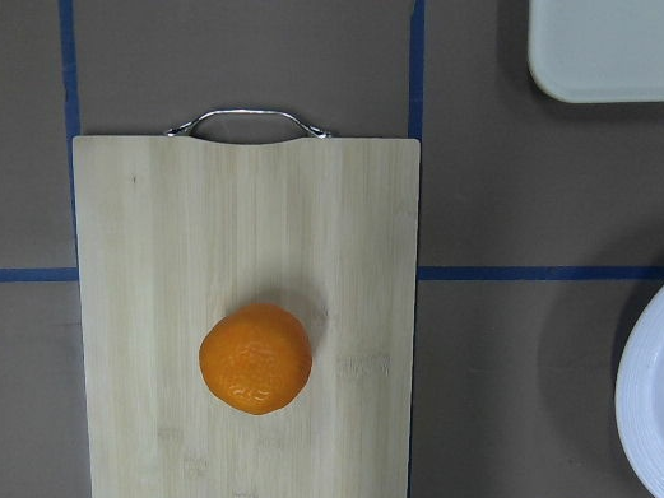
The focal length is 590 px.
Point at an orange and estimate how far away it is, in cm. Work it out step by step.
Position in the image: (255, 353)
Opposite edges: (218, 398), (296, 320)
Span in the image = √((296 − 218)² + (398 − 320)²) = 110 px
Physical span ≈ 7.1 cm
Depth = focal length × physical span / span in the image = 590 × 7.1 / 110 = 38.1 cm
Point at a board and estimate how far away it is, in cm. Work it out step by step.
Position in the image: (196, 229)
Opposite edges: (85, 354), (412, 358)
Span in the image = √((412 − 85)² + (358 − 354)²) = 327 px
Physical span ≈ 24.2 cm
Depth = focal length × physical span / span in the image = 590 × 24.2 / 327 = 43.7 cm
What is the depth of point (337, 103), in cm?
41.1
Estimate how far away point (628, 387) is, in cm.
40.7
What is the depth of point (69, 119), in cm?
41.9
